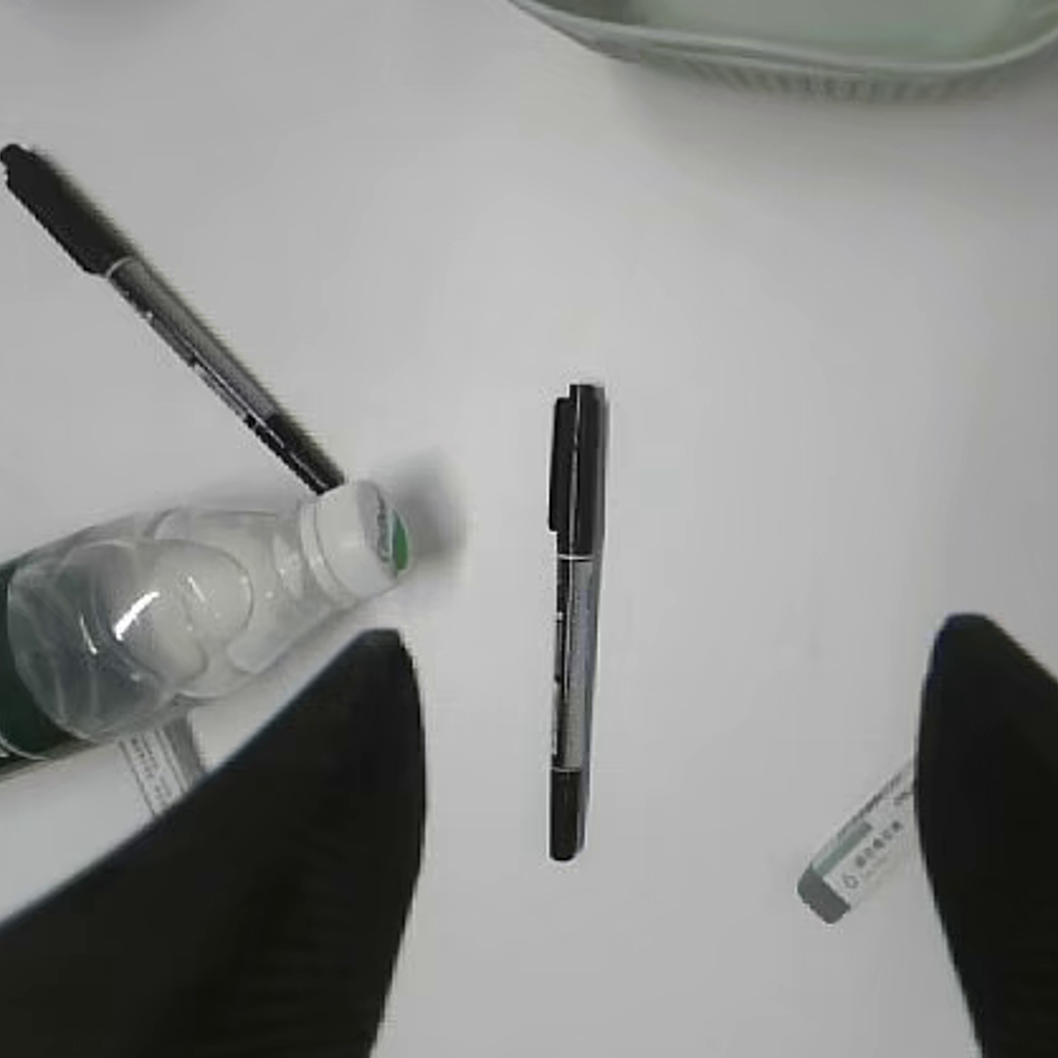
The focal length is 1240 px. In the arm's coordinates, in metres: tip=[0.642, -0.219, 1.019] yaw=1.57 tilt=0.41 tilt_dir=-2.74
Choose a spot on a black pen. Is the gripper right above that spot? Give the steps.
Black pen: at (77, 224)
Where the gripper would land: (795, 504)
Error right in the image ~ -0.211 m
Error up in the image ~ 0.082 m
Image right, in the arm's axes = (cos(yaw), sin(yaw)) = (cos(1.57), sin(1.57)) = (0.001, 1.000)
Image up, in the arm's axes = (-sin(yaw), cos(yaw)) = (-1.000, 0.001)
Move = error right * image right + error up * image up = -0.211 * (0.001, 1.000) + 0.082 * (-1.000, 0.001) = (-0.082, -0.211) m
Goal = tip + move = (0.642, -0.219) + (-0.082, -0.211) = (0.560, -0.430) m
Length of the move = sqrt((-0.082)**2 + (-0.211)**2) = 0.226 m
Lined up (within 0.02 m)? 0.226 >= 0.02, so no
